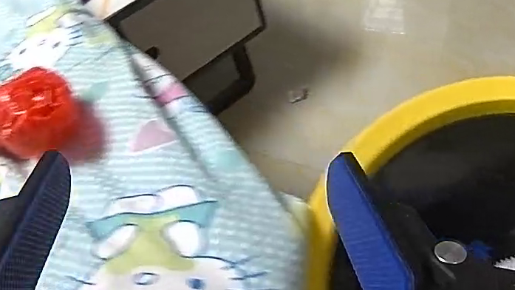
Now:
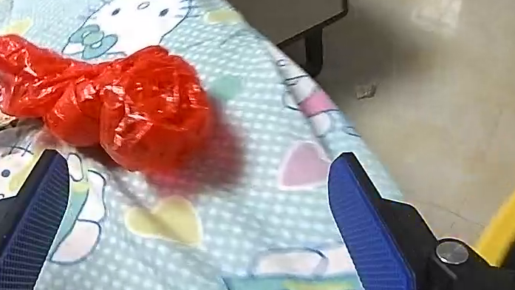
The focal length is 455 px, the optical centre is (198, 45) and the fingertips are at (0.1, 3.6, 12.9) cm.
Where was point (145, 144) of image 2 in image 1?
[23, 132]
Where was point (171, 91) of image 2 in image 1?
[43, 94]
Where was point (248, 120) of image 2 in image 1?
[111, 111]
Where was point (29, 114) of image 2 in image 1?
out of view
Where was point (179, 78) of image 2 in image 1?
[51, 85]
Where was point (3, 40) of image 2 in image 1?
out of view
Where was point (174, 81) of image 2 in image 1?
[46, 87]
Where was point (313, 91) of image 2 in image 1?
[171, 85]
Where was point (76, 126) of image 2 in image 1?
out of view
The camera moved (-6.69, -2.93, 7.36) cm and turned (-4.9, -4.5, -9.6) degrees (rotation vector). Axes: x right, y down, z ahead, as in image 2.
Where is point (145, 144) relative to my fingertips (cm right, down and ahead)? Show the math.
In image 1: (23, 132)
Lens distortion: too large to triangulate
Depth ≈ 19.4 cm
Right of the camera = (x − centre x) × depth / focal length = (145 − 198) × 19.4 / 455 = -2.3 cm
Down from the camera = (y − centre y) × depth / focal length = (144 − 45) × 19.4 / 455 = 4.2 cm
From the fingertips = (right, down, depth) − fingertips = (-2.3, 4.2, 19.4) − (0.1, 3.6, 12.9) = (-2.4, 0.6, 6.5) cm
If I closed now, would that point be between the fingertips? no
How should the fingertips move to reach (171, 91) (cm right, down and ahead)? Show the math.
In image 1: (43, 94)
Lens distortion: too large to triangulate
Depth ≈ 21.2 cm
Right of the camera = (x − centre x) × depth / focal length = (171 − 198) × 21.2 / 455 = -1.3 cm
Down from the camera = (y − centre y) × depth / focal length = (91 − 45) × 21.2 / 455 = 2.1 cm
From the fingertips = (right, down, depth) − fingertips = (-1.3, 2.1, 21.2) − (0.1, 3.6, 12.9) = (-1.4, -1.5, 8.3) cm
If I closed now, would that point be between the fingertips? no
